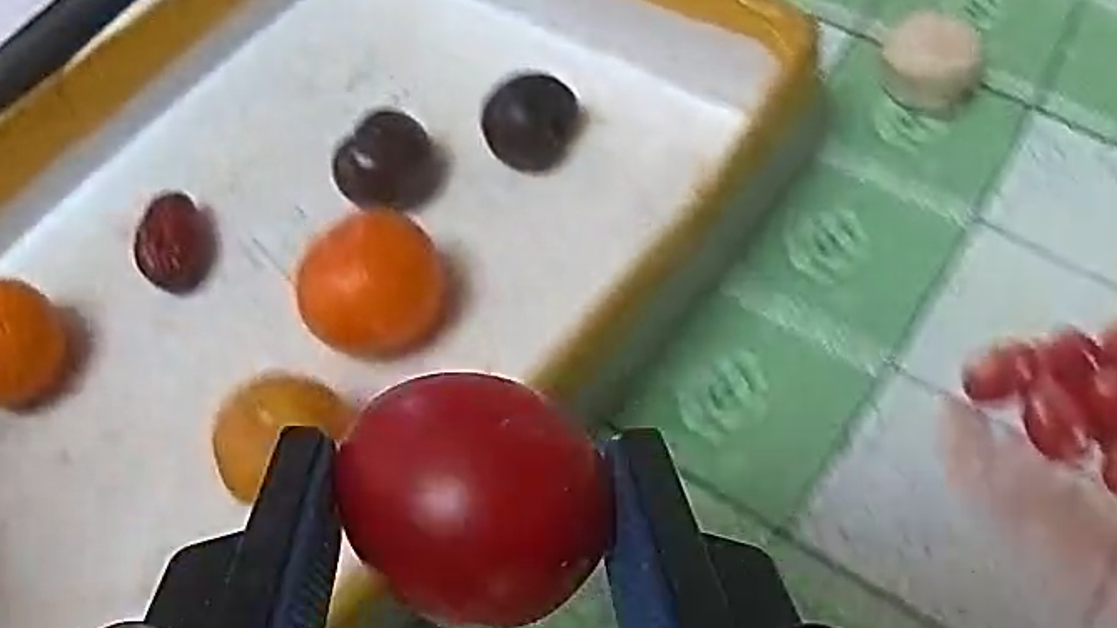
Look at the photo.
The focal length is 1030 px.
In this photo, which way should my eyes move to go from the red tomato at (471, 500) to the red date, right or left? Answer in JSON. -> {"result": "left"}
Which way in the image should the red date be dragged so it ends up nearer the red tomato at (471, 500), right or left? Answer in JSON. -> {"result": "right"}
If the rule is 'grab the red date unless it is farther from the camera than the red tomato at (471, 500)', should the red date be grabbed? Answer in JSON. -> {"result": "no"}
If they were exactly equal in size, which would fill more of the frame: the red tomato at (471, 500) or the red date? Answer in JSON. -> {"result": "the red tomato"}
